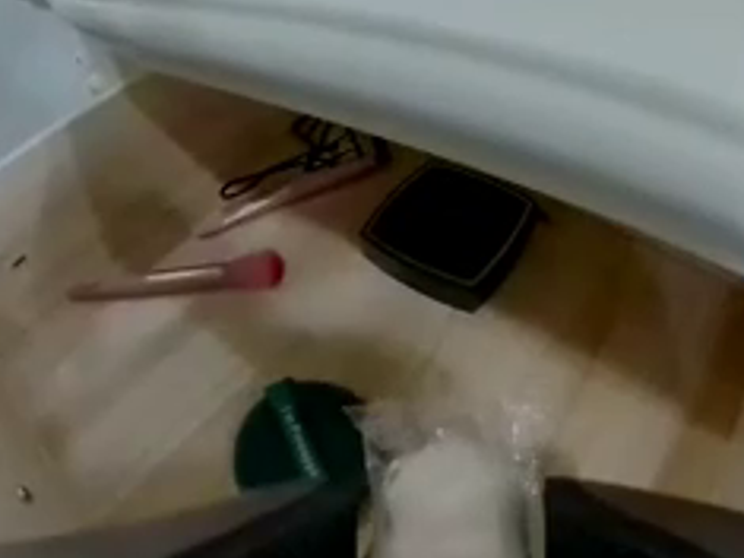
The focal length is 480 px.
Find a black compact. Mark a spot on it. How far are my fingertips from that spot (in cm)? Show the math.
Where the fingertips would meet: pixel (405, 465), depth: about 10.7 cm
Black compact: pixel (447, 239), depth: about 21.1 cm
Forward = object depth - fingertip depth = 21.1 - 10.7 = 10.4 cm
Right of the fingertips: about 1.3 cm
Down from the fingertips: about -5.4 cm
Distance = sqrt(forward^2 + right^2 + down^2) = sqrt(10.4^2 + 1.3^2 + (-5.4)^2) = 11.8 cm
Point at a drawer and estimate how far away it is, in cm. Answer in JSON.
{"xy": [17, 337], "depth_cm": 19.1}
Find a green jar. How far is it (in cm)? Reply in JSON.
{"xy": [302, 439], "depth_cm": 14.7}
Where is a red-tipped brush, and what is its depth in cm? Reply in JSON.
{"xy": [175, 277], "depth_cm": 21.2}
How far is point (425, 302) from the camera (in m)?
0.206
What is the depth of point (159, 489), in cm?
15.2
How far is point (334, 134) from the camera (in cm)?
27.0
